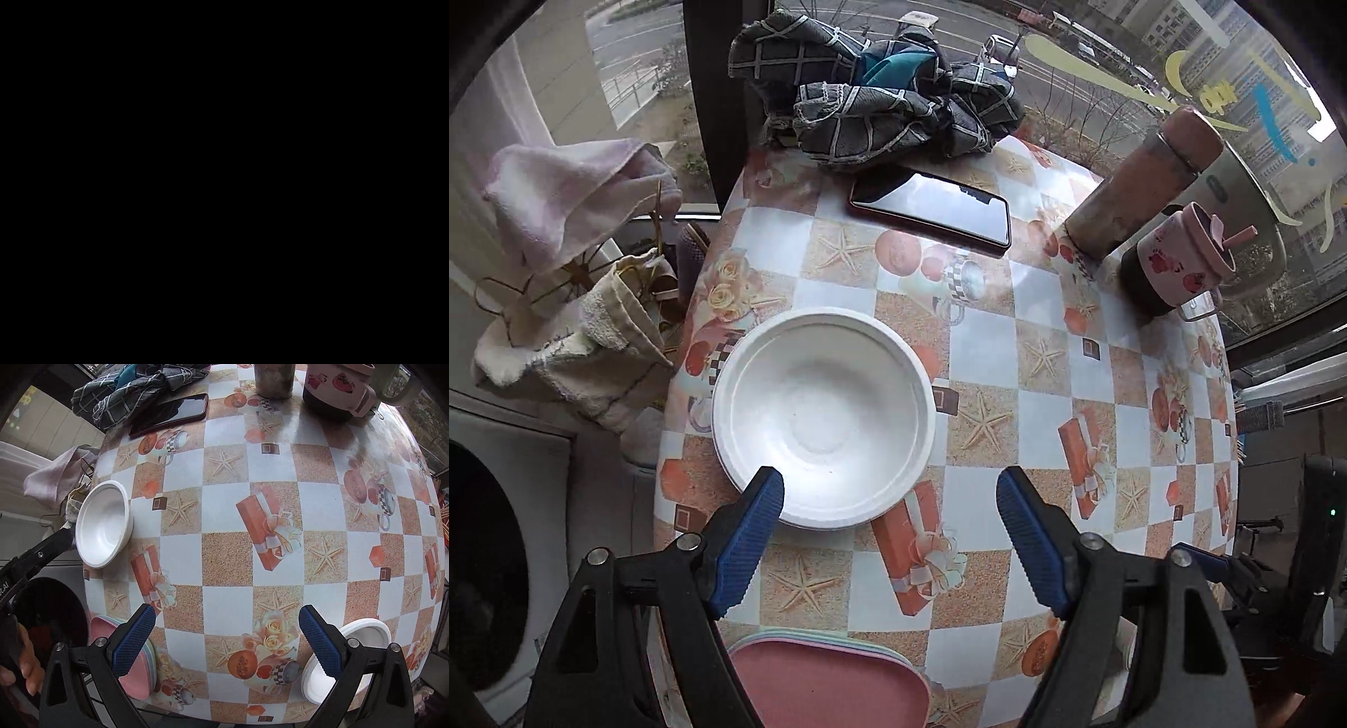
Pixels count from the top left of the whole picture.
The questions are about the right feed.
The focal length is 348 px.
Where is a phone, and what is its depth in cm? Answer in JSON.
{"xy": [933, 205], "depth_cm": 28.1}
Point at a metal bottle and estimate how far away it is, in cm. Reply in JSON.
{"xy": [1140, 185], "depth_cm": 22.6}
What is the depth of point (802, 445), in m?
0.209
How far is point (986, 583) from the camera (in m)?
0.216
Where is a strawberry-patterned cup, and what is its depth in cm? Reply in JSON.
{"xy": [1179, 258], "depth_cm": 25.1}
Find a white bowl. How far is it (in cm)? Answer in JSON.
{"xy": [823, 417], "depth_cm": 21.8}
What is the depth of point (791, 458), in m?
0.203
